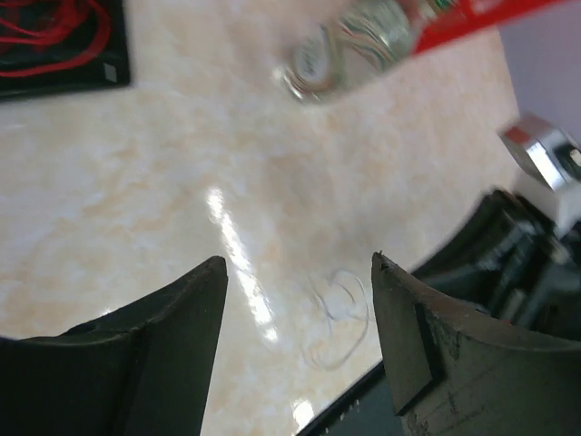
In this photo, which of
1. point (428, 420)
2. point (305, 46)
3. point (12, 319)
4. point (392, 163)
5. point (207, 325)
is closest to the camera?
point (428, 420)

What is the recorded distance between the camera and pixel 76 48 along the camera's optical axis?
0.222 metres

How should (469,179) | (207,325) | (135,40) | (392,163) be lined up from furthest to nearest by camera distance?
(469,179), (392,163), (135,40), (207,325)

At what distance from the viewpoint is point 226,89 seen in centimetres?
32.8

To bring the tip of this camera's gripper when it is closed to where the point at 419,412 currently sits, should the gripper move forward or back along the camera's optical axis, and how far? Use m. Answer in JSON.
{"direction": "back", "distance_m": 0.061}

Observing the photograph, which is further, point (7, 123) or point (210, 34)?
point (210, 34)

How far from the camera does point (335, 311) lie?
383 mm

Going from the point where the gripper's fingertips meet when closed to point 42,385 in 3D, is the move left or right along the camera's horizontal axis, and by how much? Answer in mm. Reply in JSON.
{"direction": "left", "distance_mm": 36}

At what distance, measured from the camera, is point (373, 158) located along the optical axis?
1.394 feet

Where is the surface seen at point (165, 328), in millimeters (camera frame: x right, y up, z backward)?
(-30, -26, -83)

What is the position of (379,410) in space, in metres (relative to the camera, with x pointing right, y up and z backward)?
(0.097, -0.220, -0.405)

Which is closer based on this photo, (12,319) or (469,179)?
(12,319)

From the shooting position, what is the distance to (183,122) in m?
0.305

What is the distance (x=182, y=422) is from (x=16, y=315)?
213 mm

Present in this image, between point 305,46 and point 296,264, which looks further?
point 296,264

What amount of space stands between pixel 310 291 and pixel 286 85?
0.694ft

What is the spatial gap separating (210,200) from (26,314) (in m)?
0.155

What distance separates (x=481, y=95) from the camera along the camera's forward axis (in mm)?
560

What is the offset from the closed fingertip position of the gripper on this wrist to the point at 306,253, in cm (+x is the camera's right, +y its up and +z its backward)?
(1.1, -1.7, -21.7)

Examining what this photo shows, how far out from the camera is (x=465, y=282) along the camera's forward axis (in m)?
0.267

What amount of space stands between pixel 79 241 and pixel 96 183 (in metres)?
0.045

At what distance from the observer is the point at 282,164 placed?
1.170 feet

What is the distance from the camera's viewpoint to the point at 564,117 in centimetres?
63.0

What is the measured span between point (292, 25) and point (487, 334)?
14.96 inches

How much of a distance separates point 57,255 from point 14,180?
5.8 cm

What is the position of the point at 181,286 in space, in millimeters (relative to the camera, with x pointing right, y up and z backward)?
(-35, -21, -107)

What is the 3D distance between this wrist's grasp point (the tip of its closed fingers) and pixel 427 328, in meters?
0.073
